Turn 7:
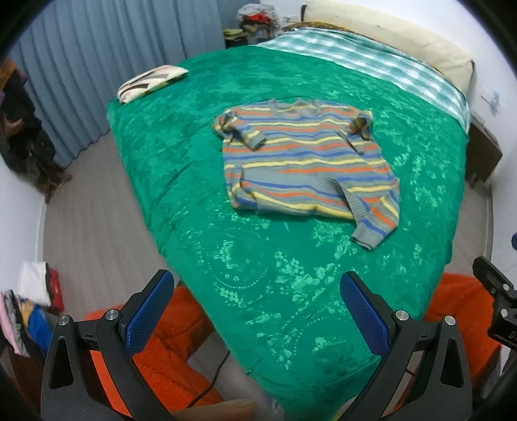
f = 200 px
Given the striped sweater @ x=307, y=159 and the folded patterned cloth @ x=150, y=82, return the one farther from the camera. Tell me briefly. Farther: the folded patterned cloth
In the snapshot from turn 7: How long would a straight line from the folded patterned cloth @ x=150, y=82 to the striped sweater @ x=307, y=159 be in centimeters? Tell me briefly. Best guess: 93 cm.
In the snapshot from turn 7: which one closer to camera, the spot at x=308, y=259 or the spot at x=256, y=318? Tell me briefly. The spot at x=256, y=318 is nearer.
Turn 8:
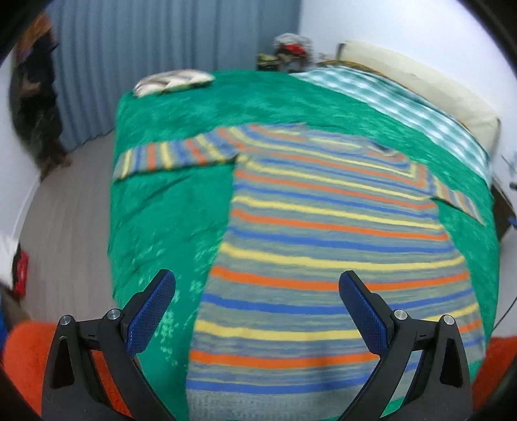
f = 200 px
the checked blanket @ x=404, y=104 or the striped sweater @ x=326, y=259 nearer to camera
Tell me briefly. It looks like the striped sweater is nearer.
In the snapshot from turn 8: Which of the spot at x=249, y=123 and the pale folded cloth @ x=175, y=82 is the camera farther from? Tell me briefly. The pale folded cloth @ x=175, y=82 sits farther back.
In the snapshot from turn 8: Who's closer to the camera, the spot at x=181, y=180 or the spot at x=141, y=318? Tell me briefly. The spot at x=141, y=318 is closer.
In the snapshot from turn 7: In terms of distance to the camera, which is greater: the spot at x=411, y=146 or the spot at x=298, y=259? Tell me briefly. Looks like the spot at x=411, y=146.
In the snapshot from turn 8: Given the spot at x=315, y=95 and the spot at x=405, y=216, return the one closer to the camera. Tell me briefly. Closer: the spot at x=405, y=216
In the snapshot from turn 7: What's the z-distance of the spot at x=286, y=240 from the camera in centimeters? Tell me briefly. That's 31 cm.
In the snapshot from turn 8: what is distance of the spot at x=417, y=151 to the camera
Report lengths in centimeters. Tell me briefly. It's roughly 50 cm from the lens.
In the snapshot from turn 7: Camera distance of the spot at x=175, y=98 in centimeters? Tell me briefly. That's 67 cm.
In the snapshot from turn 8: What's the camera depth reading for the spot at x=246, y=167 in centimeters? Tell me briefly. It's 31 cm away.
